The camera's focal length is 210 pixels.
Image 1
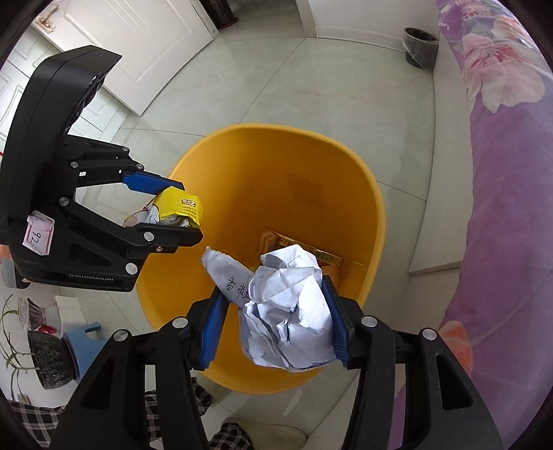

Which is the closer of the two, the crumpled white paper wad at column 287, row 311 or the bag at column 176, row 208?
It's the crumpled white paper wad.
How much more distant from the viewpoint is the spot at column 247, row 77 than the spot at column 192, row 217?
By about 62.1 centimetres.
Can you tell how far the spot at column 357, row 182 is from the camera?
Estimated at 15.6 centimetres.
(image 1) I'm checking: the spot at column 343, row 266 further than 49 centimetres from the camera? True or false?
False
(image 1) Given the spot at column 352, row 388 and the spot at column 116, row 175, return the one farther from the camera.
Probably the spot at column 352, row 388.
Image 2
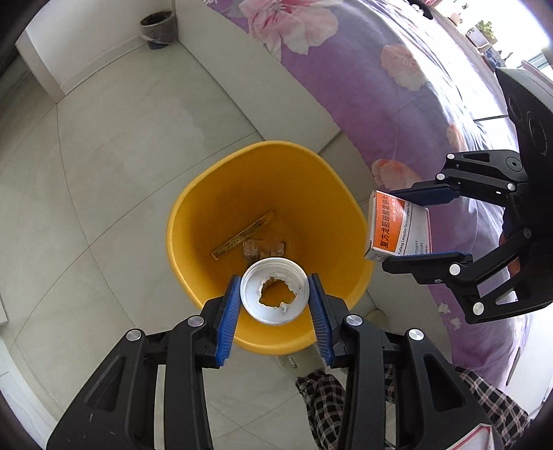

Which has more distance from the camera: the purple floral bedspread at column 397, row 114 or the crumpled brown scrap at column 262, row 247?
The crumpled brown scrap is the more distant one.
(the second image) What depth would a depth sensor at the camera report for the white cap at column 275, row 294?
37.8 centimetres from the camera.
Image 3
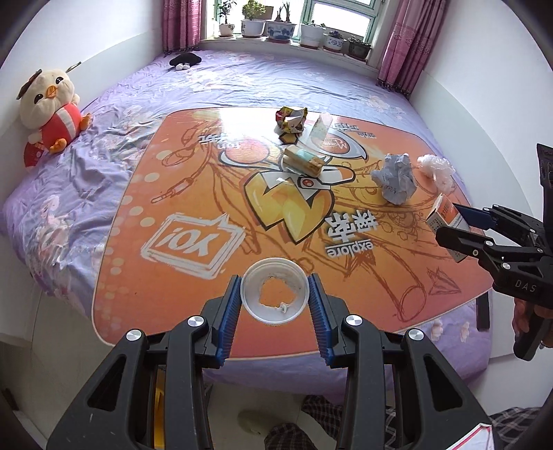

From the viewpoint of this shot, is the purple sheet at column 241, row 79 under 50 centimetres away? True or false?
False
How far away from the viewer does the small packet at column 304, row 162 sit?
Roughly 23.8 centimetres from the viewpoint.
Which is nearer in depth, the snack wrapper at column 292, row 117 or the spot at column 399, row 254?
The spot at column 399, row 254 is closer to the camera.
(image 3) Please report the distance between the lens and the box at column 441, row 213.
13.5 centimetres.
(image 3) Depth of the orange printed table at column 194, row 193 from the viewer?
About 21.5 centimetres.
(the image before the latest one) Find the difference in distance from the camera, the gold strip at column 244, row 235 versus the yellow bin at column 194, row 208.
About 18.0 centimetres.
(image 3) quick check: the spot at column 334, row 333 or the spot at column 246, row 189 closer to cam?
The nearer one is the spot at column 334, row 333.
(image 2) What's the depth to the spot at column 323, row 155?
It's roughly 46.5 centimetres from the lens.
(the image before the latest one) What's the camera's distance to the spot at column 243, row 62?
43.7 centimetres, roughly.
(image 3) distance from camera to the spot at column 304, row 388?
It's roughly 32.5 centimetres from the lens.
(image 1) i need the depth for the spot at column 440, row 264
The depth is 26.9 centimetres.
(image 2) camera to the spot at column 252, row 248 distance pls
I'd say 42.8 centimetres.
